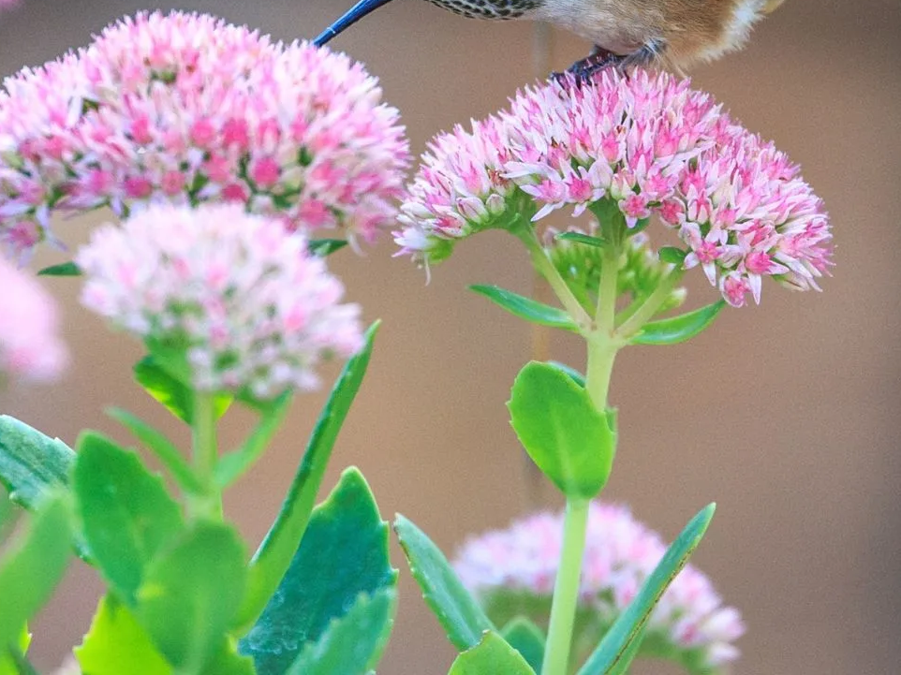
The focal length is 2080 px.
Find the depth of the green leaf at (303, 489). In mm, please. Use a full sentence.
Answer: The estimated depth of the green leaf at (303, 489) from the camera is 257 millimetres.
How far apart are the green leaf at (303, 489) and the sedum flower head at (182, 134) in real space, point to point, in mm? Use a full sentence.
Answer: distance from the green leaf at (303, 489) to the sedum flower head at (182, 134) is roughly 46 millimetres
